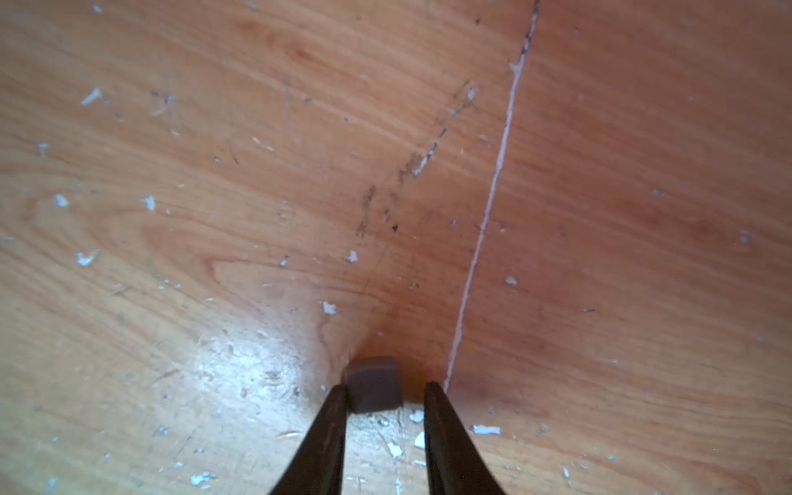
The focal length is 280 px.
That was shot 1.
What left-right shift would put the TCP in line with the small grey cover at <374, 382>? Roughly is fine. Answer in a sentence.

I'd say 5 mm left.

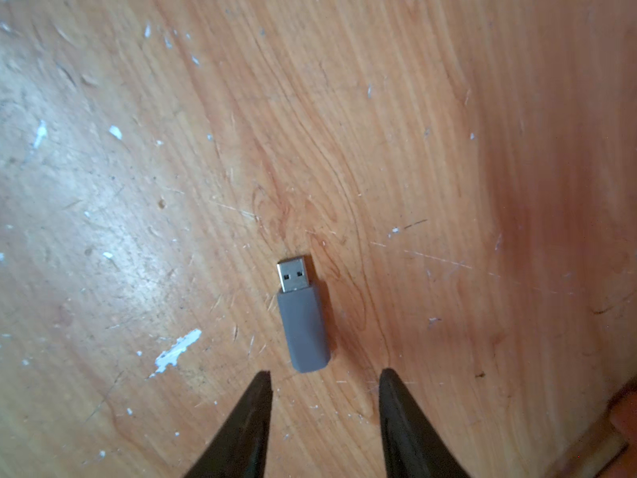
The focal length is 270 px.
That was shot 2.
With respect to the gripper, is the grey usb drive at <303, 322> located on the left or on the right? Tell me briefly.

The grey usb drive at <303, 322>? left.

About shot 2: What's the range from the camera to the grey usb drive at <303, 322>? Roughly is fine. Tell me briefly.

About 125 mm from the camera.

